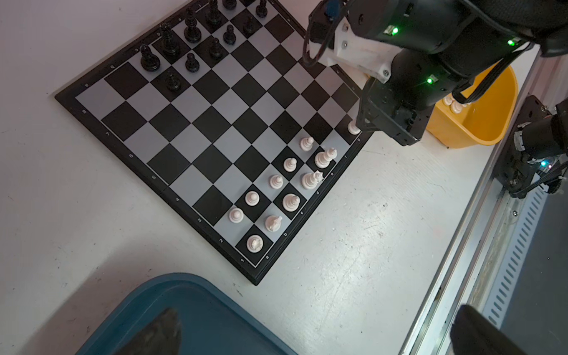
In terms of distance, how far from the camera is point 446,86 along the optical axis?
0.218 meters

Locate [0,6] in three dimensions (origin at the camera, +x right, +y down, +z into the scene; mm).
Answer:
(-309, -176, 336)

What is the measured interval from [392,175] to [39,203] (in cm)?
41.8

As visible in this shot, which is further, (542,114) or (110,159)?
(542,114)

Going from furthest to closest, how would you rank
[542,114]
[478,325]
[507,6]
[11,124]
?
1. [542,114]
2. [11,124]
3. [507,6]
4. [478,325]

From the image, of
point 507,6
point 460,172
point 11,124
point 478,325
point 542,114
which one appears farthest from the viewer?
point 542,114

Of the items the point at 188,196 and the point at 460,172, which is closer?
the point at 188,196

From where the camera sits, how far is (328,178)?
0.364m

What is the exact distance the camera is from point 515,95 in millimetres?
401

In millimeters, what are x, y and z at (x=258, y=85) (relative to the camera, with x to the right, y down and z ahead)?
(-31, -112, 365)

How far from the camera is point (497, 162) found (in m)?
0.453

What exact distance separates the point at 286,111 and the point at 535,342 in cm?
50.6

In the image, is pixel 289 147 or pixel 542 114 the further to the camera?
pixel 542 114

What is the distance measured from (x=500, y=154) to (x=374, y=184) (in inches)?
10.36

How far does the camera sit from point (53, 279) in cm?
30.5

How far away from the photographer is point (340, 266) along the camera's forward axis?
1.201 feet

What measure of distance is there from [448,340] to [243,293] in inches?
11.58

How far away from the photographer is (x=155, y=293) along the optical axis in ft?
1.016

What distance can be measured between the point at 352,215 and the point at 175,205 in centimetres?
22.0

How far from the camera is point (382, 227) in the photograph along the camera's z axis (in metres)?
0.387

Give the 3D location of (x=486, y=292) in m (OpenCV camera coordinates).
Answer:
(0.312, 0.164, 0.404)

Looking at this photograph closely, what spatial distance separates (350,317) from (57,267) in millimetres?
324

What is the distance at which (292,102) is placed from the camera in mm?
371
